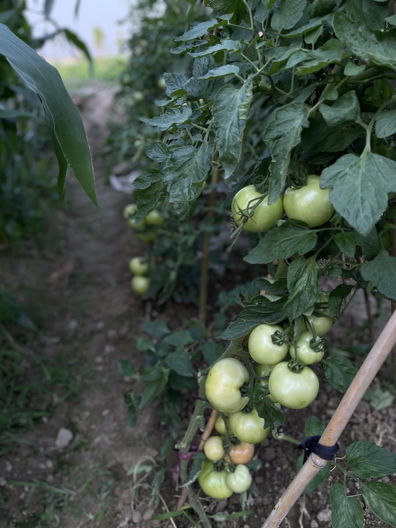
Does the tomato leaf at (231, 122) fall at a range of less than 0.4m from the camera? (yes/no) no
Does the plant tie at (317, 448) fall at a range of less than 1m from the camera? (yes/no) yes
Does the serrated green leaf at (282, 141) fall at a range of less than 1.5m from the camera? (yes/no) yes
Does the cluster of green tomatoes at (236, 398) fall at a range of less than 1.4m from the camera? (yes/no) yes
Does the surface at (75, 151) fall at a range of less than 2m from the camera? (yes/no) yes
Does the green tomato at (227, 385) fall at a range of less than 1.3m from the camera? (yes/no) yes
